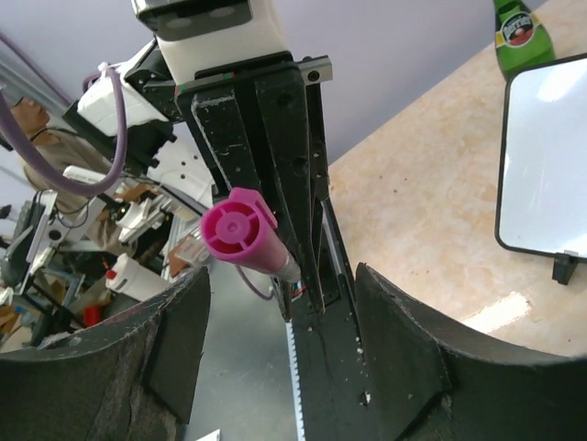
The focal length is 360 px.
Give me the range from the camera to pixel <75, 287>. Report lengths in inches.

120.4

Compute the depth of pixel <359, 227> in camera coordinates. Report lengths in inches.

25.9

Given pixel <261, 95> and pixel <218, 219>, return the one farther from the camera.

pixel <261, 95>

